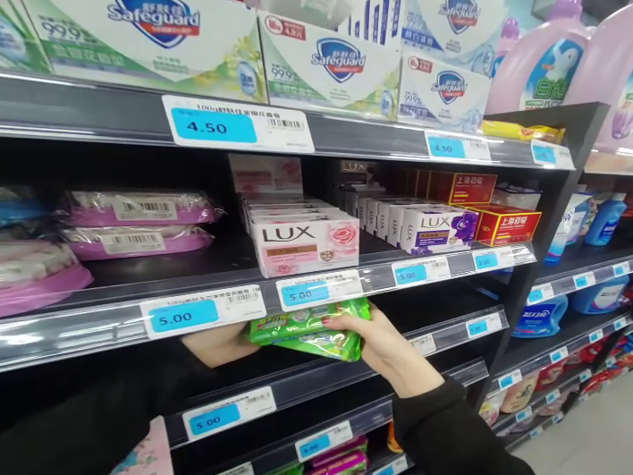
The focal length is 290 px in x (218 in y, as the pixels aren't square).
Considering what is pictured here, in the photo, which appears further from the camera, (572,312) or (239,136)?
(572,312)

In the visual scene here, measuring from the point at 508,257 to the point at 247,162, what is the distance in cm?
39.8

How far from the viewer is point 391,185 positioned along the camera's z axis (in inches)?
21.53

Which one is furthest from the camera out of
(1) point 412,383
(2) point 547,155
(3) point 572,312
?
(3) point 572,312

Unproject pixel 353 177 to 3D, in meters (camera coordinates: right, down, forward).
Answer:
(0.067, -0.138, 0.521)

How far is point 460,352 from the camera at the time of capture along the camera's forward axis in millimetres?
589

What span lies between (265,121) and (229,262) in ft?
0.728

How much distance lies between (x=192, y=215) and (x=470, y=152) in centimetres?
30.2

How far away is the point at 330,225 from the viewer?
275mm

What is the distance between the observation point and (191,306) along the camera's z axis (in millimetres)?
262

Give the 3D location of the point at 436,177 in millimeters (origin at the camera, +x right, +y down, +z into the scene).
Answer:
(192, -131, 448)

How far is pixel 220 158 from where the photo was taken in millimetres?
437

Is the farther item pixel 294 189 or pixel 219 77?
pixel 294 189

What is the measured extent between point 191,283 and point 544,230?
1.452ft

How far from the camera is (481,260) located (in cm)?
34.3

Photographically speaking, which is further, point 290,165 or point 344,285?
point 290,165

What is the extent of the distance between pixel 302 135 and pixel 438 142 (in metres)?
0.123

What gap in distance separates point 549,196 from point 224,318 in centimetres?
44.0

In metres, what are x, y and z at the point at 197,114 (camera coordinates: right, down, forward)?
(-0.065, -0.095, 0.211)

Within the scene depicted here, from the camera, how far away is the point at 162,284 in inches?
10.36

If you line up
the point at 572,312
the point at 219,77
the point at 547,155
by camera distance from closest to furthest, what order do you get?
the point at 219,77, the point at 547,155, the point at 572,312

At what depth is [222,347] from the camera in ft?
1.036

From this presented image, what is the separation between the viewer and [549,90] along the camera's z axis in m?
0.418
